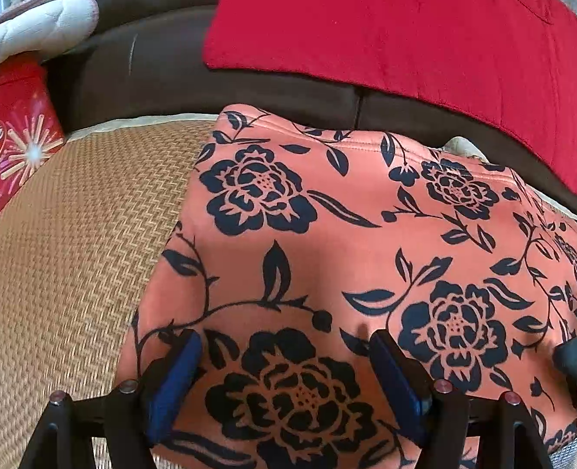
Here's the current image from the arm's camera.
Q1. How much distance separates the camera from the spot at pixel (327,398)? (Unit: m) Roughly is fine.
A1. Roughly 0.11 m

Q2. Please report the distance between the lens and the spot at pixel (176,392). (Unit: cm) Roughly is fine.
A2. Roughly 8 cm

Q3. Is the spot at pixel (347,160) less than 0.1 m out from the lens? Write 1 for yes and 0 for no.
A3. 0

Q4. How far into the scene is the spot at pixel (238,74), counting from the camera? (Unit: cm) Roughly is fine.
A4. Roughly 31 cm

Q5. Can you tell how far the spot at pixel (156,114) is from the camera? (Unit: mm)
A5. Roughly 335 mm

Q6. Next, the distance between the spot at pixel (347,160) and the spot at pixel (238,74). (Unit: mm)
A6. Roughly 216 mm

